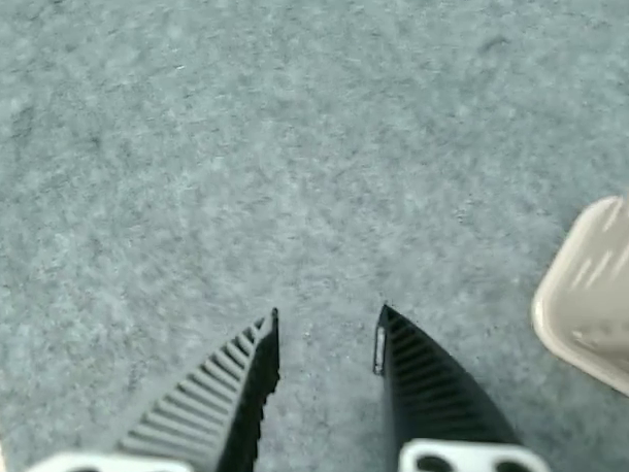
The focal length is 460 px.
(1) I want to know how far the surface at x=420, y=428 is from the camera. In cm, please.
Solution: 8.6
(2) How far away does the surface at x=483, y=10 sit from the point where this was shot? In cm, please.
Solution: 25.4
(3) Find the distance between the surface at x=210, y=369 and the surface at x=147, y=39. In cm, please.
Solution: 22.0
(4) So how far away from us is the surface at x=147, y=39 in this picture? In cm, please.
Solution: 25.9
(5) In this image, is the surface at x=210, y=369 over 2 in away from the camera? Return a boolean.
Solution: true
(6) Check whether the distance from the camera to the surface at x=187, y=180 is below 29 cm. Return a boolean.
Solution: true
